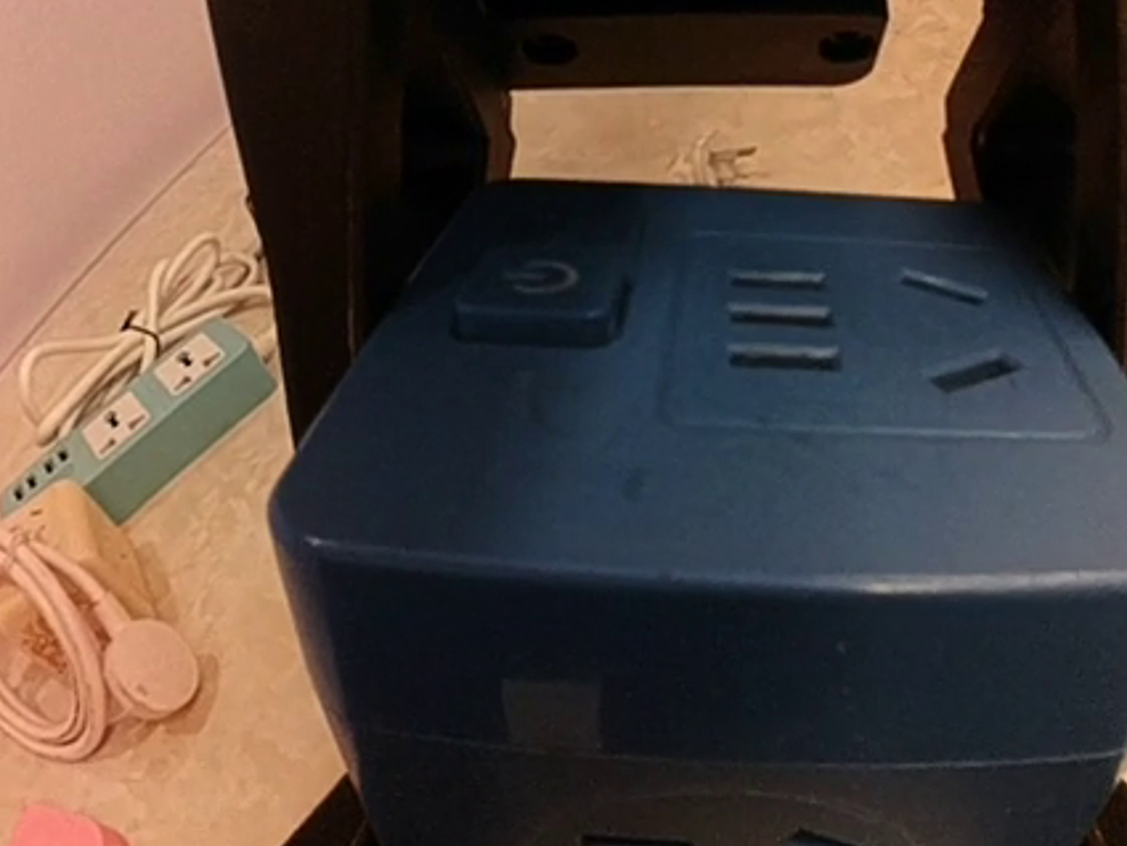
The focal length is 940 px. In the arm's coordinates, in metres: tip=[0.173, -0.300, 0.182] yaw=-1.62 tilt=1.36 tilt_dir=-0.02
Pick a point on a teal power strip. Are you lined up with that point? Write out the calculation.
Teal power strip: pixel (210, 377)
Going straight down, the gripper lands at: (717, 756)
Error right in the picture ≈ -0.267 m
Error up in the picture ≈ 0.256 m
Picture right, in the arm's axes = (cos(yaw), sin(yaw)) = (cos(-1.62), sin(-1.62)) = (-0.049, -0.999)
Picture up, in the arm's axes = (-sin(yaw), cos(yaw)) = (0.999, -0.049)
Move = error right * picture right + error up * picture up = -0.267 * (-0.049, -0.999) + 0.256 * (0.999, -0.049) = (0.269, 0.254) m
Target = tip + move = (0.173, -0.300) + (0.269, 0.254) = (0.442, -0.046) m
Distance to move = sqrt(0.269^2 + 0.254^2) = 0.370 m
Lined up (within 0.02 m)? 0.370 >= 0.02, so no
